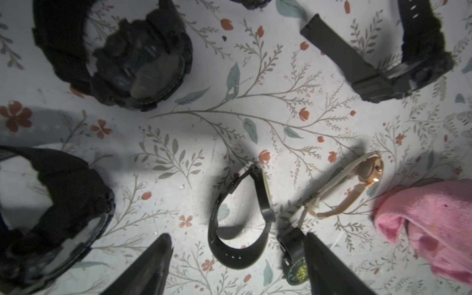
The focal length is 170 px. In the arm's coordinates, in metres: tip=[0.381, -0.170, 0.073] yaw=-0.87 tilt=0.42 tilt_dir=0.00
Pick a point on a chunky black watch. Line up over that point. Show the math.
Chunky black watch: at (235, 258)
Where the gripper would land: (221, 205)
Offset right in the image ≈ 0.012 m
Offset up in the image ≈ -0.045 m
Image right, in the arm's axes = (cos(yaw), sin(yaw)) = (cos(-0.87), sin(-0.87)) = (0.645, -0.764)
Image up, in the arm's axes = (-sin(yaw), cos(yaw)) = (0.764, 0.645)
Move = offset right * image right + offset up * image up = 0.012 * (0.645, -0.764) + (-0.045) * (0.764, 0.645) = (-0.027, -0.038) m
New position = tip + move = (0.381, -0.170) + (-0.027, -0.038) = (0.354, -0.208) m
Distance to move = sqrt((-0.027)^2 + (-0.038)^2) = 0.047 m
Already lined up (within 0.02 m)? 0.047 >= 0.02, so no
